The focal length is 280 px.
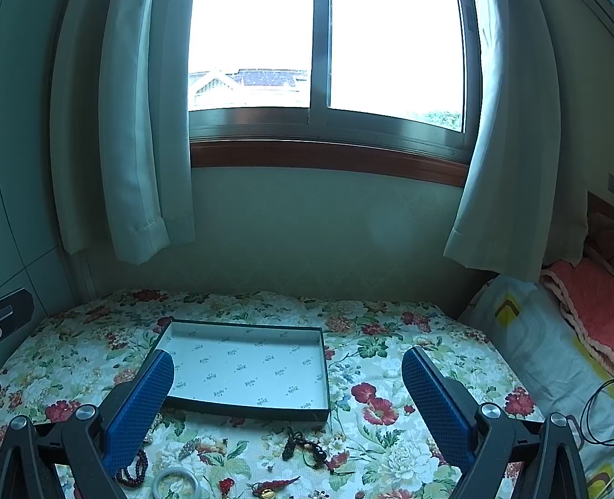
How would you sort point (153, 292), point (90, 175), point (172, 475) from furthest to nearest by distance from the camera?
point (153, 292), point (90, 175), point (172, 475)

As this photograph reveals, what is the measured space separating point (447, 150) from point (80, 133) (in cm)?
109.7

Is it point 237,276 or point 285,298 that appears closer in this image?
point 285,298

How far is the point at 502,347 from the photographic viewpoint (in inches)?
23.70

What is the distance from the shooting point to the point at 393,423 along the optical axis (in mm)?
382

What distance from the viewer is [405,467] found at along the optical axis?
0.30 meters

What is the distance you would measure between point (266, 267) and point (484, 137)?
27.47 inches

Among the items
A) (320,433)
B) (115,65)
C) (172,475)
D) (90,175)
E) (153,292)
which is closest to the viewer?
(172,475)

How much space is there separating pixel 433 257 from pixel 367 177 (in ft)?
1.10

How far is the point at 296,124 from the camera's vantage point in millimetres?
777

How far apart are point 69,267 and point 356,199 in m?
0.98

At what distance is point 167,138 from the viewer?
56.7cm

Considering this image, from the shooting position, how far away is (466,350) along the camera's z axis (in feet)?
1.81

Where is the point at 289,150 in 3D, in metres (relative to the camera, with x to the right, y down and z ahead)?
(-0.043, -0.257, 0.697)

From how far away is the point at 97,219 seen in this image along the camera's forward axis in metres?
0.65

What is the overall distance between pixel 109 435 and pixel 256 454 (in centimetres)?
35.6

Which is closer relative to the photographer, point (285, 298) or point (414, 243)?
point (285, 298)

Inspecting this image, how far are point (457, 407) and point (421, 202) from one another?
0.78m

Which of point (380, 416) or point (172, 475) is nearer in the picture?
point (172, 475)

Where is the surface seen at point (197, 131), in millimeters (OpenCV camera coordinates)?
(-332, -375, 773)

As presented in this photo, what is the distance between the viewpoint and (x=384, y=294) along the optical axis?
865 mm

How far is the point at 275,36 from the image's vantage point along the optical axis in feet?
2.25

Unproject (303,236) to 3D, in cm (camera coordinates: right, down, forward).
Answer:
(-0.9, -3.7, 78.6)
